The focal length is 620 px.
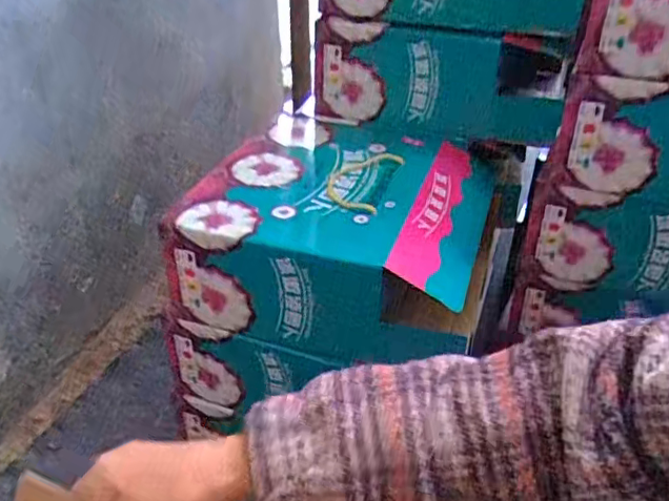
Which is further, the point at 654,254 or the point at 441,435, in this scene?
the point at 654,254

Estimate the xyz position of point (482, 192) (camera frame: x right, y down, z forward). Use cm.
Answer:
(21.4, -8.4, 89.0)

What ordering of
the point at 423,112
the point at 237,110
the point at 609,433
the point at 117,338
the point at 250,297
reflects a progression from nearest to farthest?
the point at 609,433
the point at 250,297
the point at 423,112
the point at 117,338
the point at 237,110

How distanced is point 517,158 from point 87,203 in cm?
69.8

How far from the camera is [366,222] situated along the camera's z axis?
704 mm

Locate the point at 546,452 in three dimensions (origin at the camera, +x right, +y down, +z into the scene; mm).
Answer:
(117, 111, 340)

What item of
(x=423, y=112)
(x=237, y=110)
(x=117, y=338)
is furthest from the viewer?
(x=237, y=110)

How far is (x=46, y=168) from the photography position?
937 millimetres

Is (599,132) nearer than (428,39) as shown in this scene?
Yes

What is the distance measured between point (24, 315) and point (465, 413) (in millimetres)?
813

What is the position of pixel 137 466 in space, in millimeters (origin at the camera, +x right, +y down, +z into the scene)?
(-116, 128, 366)

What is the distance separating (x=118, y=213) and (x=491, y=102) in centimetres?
67.9

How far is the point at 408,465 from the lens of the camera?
0.330m

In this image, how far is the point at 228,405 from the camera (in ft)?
2.715

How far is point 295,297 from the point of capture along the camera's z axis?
2.230 feet

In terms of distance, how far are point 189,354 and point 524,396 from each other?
54.7 centimetres

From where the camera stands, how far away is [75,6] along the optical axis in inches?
35.56

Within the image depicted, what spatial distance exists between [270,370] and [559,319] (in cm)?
43.2

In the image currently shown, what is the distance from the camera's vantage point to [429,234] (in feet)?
2.313

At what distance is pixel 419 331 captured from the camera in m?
0.660

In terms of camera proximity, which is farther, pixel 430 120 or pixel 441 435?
pixel 430 120

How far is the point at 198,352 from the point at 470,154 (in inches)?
19.17

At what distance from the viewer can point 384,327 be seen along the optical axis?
2.193ft
